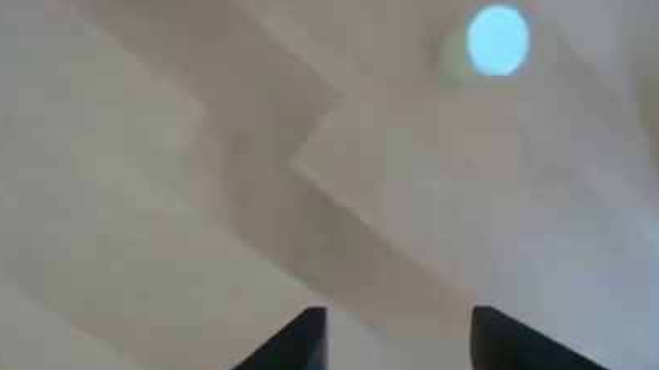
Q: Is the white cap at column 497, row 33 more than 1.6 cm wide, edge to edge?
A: Yes
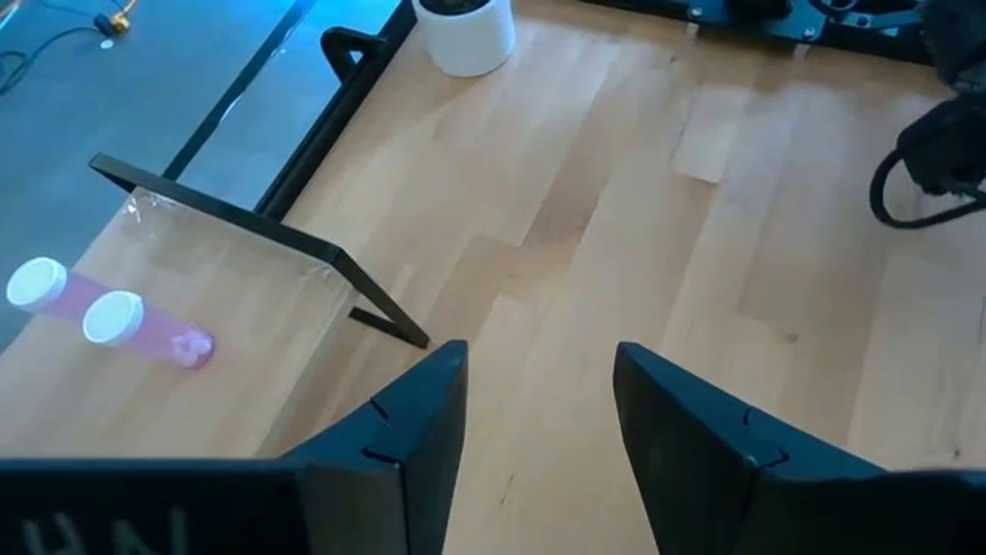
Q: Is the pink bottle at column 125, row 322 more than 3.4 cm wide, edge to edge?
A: No
